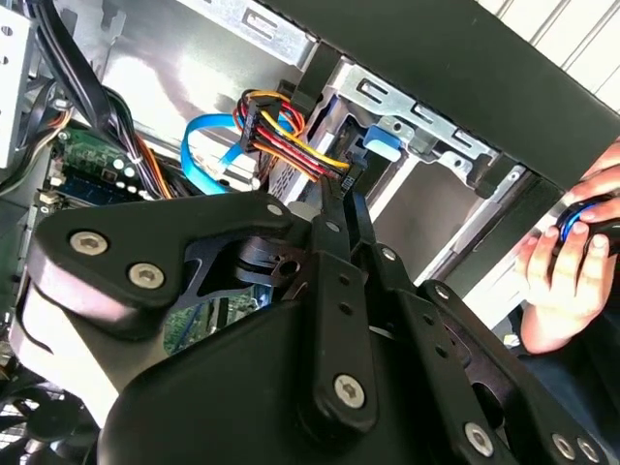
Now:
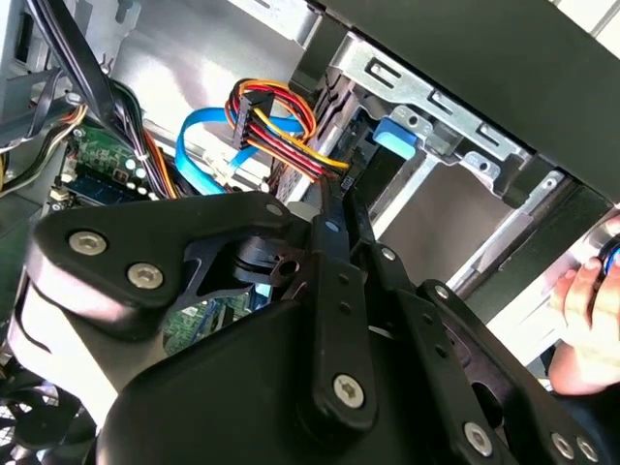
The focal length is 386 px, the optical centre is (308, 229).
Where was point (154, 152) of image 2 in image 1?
[147, 154]
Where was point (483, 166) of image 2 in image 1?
[458, 162]
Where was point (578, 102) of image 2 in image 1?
[536, 109]
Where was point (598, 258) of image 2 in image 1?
[556, 226]
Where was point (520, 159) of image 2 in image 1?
[489, 157]
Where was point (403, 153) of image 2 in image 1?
[389, 156]
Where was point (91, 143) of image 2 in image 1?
[76, 145]
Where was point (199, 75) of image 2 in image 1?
[181, 73]
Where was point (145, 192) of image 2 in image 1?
[135, 190]
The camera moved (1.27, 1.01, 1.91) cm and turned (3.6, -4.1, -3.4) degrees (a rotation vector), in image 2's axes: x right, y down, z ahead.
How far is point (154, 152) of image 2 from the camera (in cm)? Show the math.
Same point in image 1: (147, 154)
Lens distortion: small
Corrected for the turn = (147, 154) rotated by (-3.6, 4.1, 3.4) degrees = (184, 172)
Parallax in x = 184 - 154 = 30 px
Pixels from centre = 184 - 308 = -124 px
Depth = (focal length * move right - pixels from centre * move ahead) / parallax = (386 * 1.27 - (-124) * 1.91) / 30 = (490.22 - (-236.84)) / 30 = 727.06 / 30 = 24.2 cm
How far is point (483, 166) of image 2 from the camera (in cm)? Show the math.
Same point in image 1: (458, 162)
Lens distortion: small
Corrected for the turn = (458, 162) rotated by (-3.6, 4.1, 3.4) degrees = (492, 195)
Parallax in y = 195 - 166 = 29 px
Pixels from centre = 195 - 229 = -34 px
Depth = (focal length * move down - pixels from centre * move ahead) / parallax = (386 * 1.01 - (-34) * 1.91) / 29 = (389.86 - (-64.94)) / 29 = 454.8 / 29 = 15.7 cm
